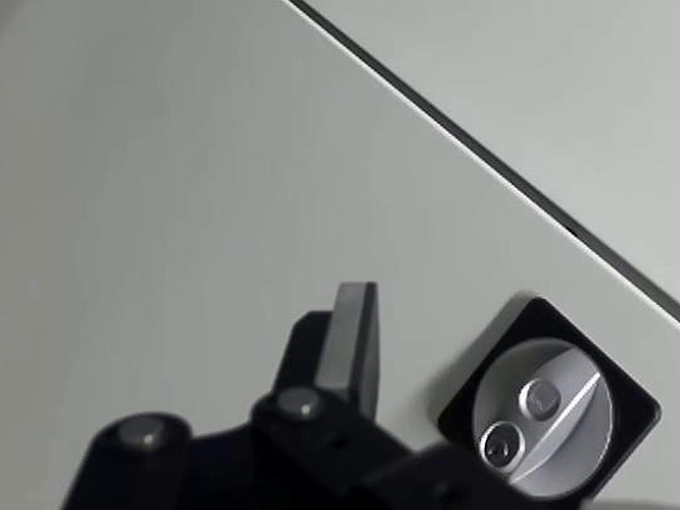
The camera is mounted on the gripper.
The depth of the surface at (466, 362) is 44 cm.
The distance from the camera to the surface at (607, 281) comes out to 40 cm.
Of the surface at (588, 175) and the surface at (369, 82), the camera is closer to the surface at (588, 175).
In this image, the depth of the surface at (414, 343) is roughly 47 cm.
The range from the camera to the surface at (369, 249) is 50 cm.
